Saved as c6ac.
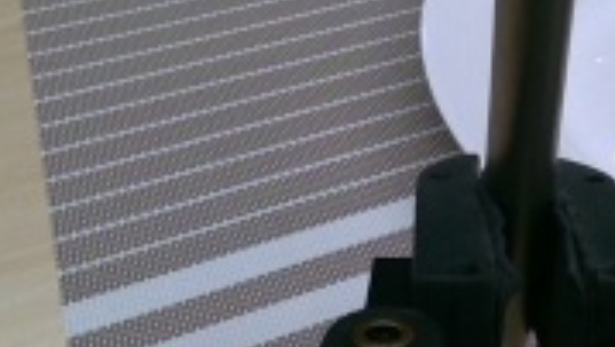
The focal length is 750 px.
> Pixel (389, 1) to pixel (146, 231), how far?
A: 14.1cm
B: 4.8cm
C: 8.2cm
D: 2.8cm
A
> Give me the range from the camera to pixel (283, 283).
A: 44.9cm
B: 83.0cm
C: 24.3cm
C
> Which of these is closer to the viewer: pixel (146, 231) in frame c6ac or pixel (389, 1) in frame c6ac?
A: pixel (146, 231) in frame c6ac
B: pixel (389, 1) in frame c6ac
A
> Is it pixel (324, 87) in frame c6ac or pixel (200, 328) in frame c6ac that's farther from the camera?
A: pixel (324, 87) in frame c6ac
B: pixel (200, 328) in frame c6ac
A
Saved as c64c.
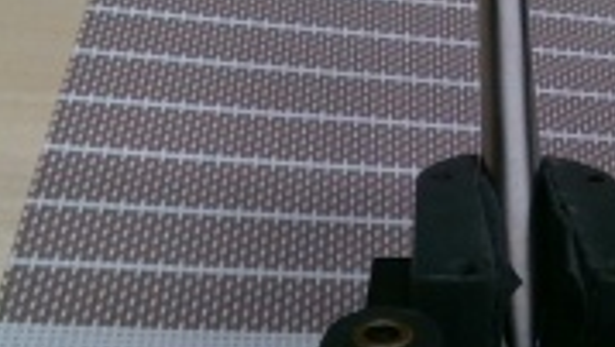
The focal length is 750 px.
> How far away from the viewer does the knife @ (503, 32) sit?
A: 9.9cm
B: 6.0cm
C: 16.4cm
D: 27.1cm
A
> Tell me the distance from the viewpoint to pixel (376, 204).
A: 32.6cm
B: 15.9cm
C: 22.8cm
B
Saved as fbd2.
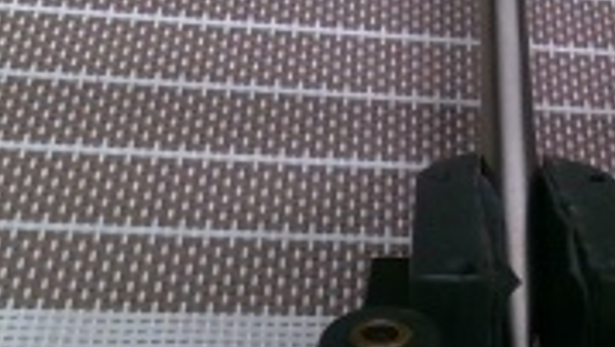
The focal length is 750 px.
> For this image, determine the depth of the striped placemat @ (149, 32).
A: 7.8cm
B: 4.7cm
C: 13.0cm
C
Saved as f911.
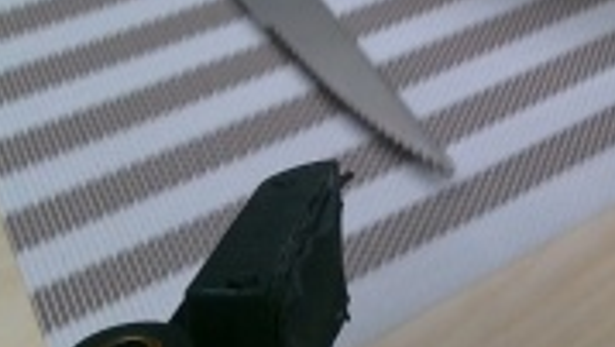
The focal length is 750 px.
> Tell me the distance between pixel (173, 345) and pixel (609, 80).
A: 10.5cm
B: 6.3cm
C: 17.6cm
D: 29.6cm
C
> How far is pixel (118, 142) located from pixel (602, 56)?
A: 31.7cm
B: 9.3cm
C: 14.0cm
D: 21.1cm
C
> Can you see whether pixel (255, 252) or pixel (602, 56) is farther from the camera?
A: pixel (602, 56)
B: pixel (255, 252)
A
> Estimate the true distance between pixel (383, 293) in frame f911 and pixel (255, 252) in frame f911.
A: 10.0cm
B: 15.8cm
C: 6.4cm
A
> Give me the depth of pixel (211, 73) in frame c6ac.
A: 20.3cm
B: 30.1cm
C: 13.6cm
B
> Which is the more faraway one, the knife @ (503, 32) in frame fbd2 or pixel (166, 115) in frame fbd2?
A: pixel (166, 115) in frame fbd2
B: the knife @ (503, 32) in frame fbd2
A
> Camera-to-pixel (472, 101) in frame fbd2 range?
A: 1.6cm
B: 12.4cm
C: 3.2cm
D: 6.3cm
B
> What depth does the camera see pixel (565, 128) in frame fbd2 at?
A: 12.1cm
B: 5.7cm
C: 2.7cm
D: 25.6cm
A
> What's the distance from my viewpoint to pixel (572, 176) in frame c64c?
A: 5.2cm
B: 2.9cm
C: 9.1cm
C
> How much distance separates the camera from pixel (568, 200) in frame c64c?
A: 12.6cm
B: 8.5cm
B
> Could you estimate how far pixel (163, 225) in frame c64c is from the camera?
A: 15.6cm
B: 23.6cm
A
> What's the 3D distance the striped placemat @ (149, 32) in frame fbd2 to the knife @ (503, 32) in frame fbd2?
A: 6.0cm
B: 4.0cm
A
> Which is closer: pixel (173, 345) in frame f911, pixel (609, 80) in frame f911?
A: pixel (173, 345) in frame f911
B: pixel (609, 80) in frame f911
A
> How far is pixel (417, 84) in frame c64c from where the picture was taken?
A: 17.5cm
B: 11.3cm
A
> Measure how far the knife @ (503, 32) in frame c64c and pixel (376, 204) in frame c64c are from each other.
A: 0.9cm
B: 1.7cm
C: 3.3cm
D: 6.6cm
D
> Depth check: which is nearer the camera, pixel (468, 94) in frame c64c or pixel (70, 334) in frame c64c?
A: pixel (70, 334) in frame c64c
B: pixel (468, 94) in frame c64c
A
